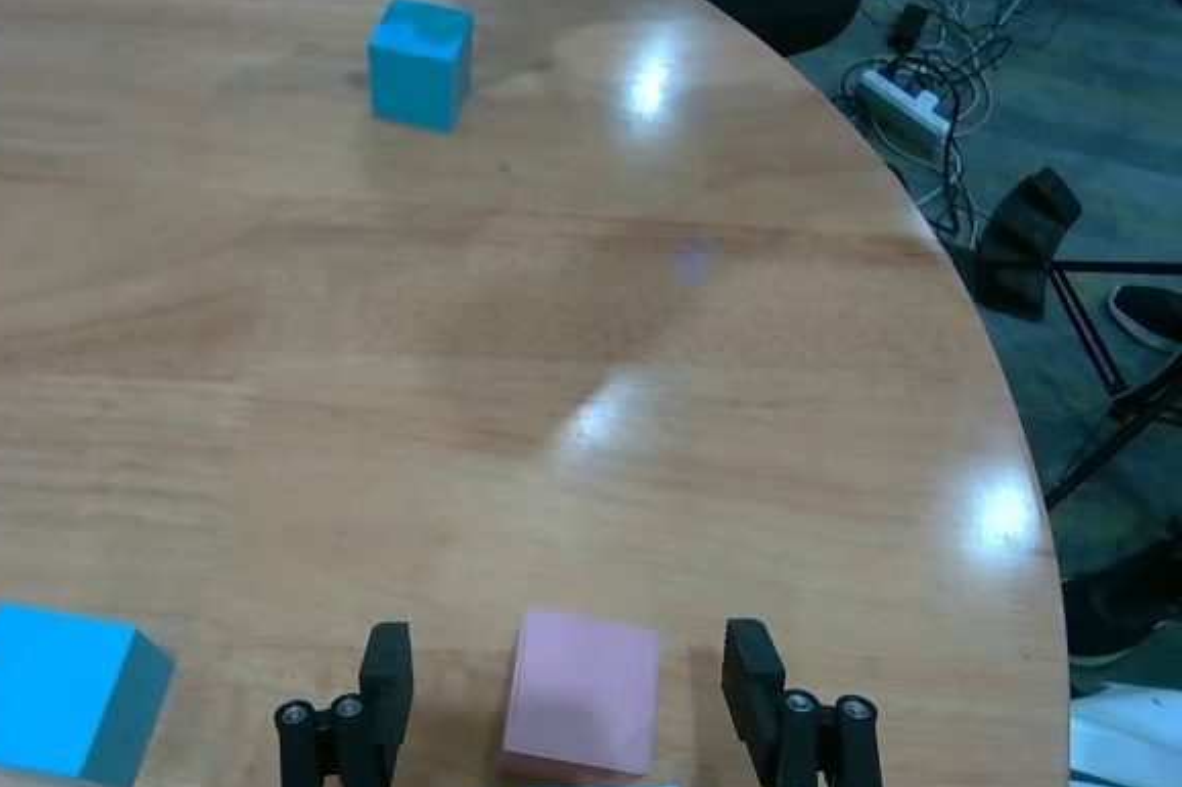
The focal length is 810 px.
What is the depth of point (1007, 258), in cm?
132.7
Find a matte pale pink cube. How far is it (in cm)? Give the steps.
Pixel: (583, 693)
Opposite edges: (574, 776), (592, 617)
Size in the image = sqrt((592 - 574)^2 + (776 - 617)^2) = 160 px
Actual size: about 3.2 cm
Depth = focal length * actual size / size in the image = 810 * 3.2 / 160 = 16.2 cm
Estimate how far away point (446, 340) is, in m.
0.246
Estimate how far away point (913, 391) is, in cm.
25.3
